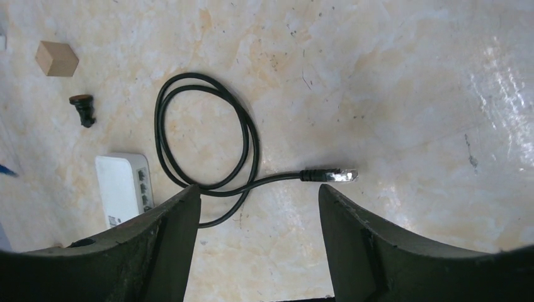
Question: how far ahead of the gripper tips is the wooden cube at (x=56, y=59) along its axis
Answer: 213 mm.

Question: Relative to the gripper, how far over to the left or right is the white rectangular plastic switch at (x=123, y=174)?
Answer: 162 mm left.

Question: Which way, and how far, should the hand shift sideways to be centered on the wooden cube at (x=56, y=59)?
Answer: 248 mm left.

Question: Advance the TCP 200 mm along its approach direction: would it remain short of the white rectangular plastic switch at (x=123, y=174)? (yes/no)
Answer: No.

